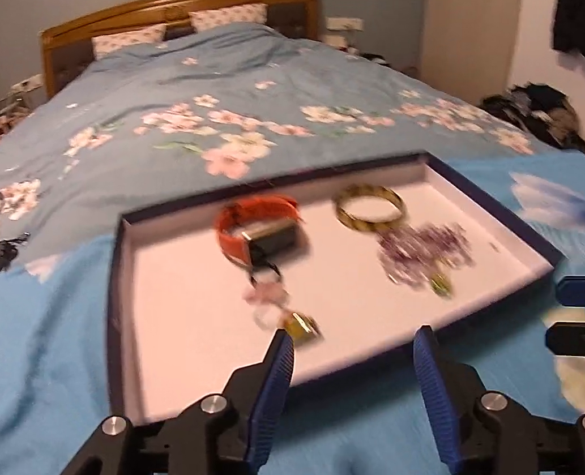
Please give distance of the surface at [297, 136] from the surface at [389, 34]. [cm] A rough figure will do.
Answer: 213cm
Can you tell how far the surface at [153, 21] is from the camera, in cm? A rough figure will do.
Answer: 166cm
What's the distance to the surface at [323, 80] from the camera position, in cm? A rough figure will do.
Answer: 110cm
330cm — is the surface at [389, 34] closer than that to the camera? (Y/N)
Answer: Y
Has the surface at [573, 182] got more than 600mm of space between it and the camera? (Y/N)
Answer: N
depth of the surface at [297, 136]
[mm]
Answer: 627mm
